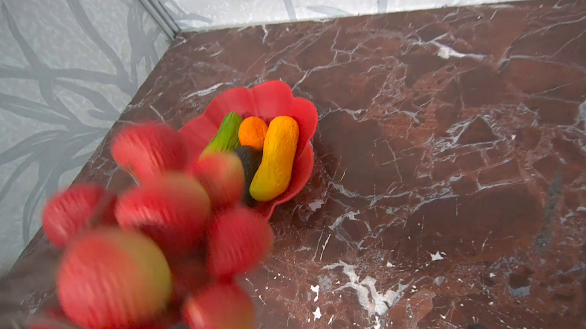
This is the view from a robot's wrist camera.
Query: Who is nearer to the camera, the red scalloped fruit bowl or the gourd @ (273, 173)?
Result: The gourd.
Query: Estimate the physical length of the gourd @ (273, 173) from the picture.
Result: Roughly 11.8 cm.
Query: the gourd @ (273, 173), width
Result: Roughly 4.2 cm.
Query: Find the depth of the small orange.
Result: Roughly 40.7 cm.
